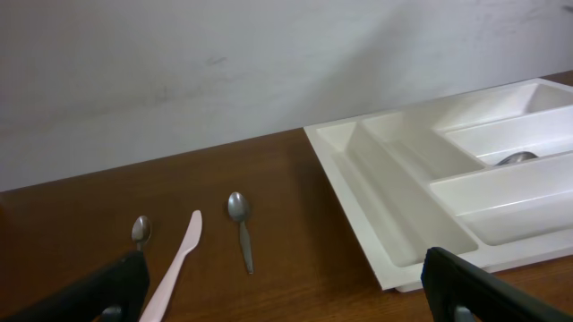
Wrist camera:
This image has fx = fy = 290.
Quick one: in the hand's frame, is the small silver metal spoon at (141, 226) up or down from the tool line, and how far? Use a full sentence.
The up/down offset of the small silver metal spoon at (141, 226) from the tool axis, in gripper coordinates, is 0.185 m down.

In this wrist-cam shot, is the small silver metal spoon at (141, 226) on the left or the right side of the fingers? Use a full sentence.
The side of the gripper that the small silver metal spoon at (141, 226) is on is the left.

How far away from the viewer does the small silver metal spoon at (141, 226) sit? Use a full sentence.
In this image, the depth of the small silver metal spoon at (141, 226) is roughly 0.401 m.

